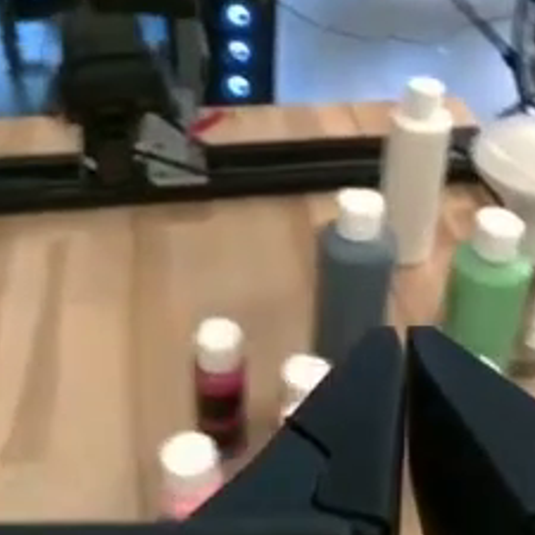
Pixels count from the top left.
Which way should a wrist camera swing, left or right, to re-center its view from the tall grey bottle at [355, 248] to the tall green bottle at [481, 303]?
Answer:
Right
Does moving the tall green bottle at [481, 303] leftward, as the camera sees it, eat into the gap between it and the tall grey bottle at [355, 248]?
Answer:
Yes
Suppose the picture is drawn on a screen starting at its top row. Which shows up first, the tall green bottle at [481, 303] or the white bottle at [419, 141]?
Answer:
The white bottle
